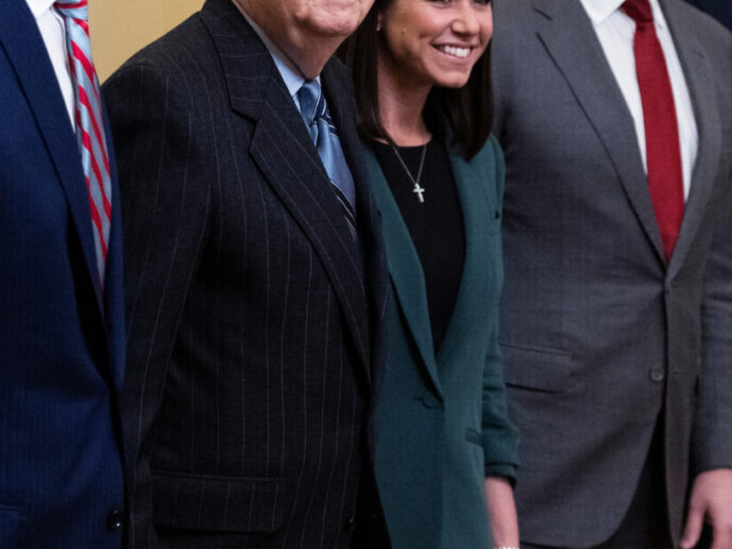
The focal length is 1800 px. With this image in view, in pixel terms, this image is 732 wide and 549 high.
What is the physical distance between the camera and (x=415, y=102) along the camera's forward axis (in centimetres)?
223

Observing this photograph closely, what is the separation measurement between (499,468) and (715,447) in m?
0.50

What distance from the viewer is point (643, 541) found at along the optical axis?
262 centimetres

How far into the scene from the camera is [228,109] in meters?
1.81

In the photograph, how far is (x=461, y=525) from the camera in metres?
2.13

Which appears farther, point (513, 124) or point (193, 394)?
point (513, 124)

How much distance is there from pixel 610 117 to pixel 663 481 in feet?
1.74

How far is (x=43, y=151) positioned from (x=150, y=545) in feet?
1.41

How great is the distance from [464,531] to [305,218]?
502mm

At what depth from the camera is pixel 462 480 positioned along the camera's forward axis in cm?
214

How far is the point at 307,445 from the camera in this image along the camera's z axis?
6.04ft

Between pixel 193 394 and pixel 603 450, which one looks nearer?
pixel 193 394

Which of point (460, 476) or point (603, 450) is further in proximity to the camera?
point (603, 450)

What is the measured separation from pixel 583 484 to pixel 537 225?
0.36 m

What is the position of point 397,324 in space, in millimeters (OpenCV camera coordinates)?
(35, 56, 2036)

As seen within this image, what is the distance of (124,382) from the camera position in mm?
1695

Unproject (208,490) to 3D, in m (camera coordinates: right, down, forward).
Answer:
(-0.16, 0.21, 1.80)

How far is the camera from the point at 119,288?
1568mm

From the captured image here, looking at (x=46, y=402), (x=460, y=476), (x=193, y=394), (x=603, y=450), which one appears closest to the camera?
(x=46, y=402)

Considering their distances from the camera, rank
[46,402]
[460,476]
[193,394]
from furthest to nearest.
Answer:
[460,476] > [193,394] > [46,402]

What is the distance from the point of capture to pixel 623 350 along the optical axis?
251cm

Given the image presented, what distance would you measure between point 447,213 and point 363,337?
35 centimetres

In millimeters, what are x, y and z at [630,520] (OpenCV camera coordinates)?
(376, 350, 2609)
